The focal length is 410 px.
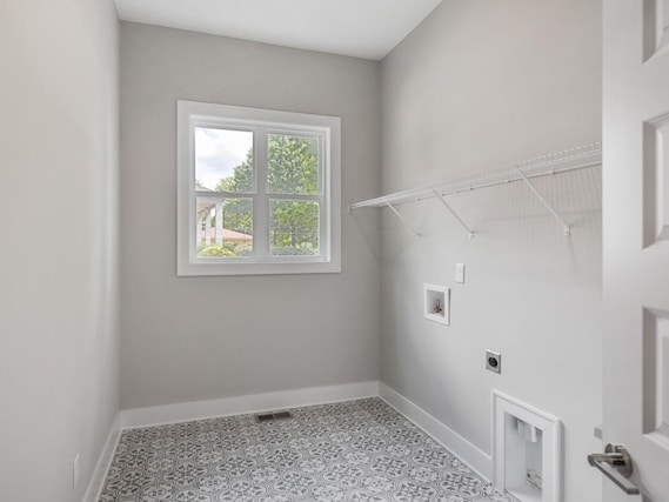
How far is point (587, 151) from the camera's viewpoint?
65.8 inches

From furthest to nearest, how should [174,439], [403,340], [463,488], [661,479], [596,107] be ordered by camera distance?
1. [403,340]
2. [174,439]
3. [463,488]
4. [596,107]
5. [661,479]

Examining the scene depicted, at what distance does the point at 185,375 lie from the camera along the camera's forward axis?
2.95 metres

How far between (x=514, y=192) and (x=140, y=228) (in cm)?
239

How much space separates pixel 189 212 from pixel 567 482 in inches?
107

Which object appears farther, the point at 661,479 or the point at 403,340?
the point at 403,340

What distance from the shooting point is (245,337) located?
10.2 feet

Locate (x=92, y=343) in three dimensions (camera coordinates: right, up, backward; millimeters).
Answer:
(-1203, -461, -1992)

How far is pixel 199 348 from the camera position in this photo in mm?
2988

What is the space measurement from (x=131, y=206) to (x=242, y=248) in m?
0.85

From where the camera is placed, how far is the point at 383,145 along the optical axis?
3.43m

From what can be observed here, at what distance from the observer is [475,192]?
235 cm

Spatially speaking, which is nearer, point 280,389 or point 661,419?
point 661,419

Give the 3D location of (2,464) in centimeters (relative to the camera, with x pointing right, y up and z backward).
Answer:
(-86, -55, -103)

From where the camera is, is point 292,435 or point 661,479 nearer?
point 661,479

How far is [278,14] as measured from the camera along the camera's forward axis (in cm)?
275

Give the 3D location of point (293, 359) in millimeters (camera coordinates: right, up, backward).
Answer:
(-330, -858, -3242)

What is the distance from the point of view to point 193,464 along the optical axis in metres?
2.34

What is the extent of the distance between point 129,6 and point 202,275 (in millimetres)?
1844

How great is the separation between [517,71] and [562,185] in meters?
0.66

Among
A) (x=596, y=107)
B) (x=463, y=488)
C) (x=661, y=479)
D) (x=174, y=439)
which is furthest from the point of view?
(x=174, y=439)

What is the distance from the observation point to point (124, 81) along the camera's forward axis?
110 inches

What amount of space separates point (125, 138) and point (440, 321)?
2.47 meters
